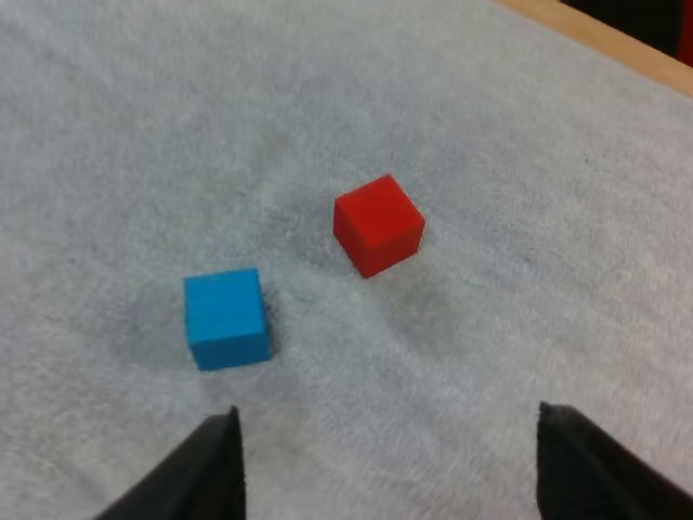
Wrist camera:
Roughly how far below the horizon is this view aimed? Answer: about 60°
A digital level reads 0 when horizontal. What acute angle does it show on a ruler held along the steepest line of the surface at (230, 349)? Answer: about 90°
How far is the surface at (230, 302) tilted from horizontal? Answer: about 2°
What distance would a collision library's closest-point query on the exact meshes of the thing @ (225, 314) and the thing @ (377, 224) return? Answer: about 5.8 cm
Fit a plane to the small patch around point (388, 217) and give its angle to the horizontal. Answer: about 1°
